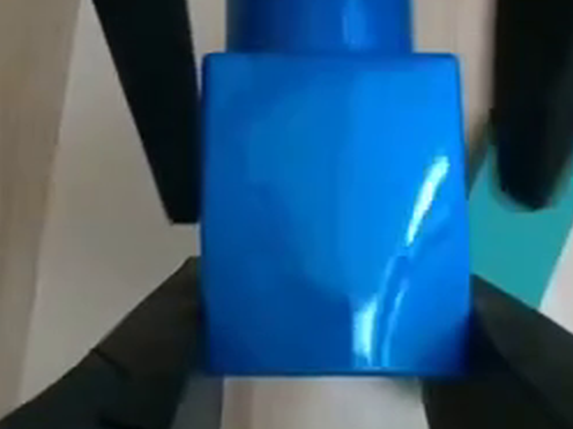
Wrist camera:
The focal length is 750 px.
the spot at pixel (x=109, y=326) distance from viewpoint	15.9 cm.
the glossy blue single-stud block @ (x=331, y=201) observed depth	8.5 cm.
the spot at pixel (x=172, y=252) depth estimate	16.5 cm.
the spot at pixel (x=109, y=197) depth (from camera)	16.7 cm.
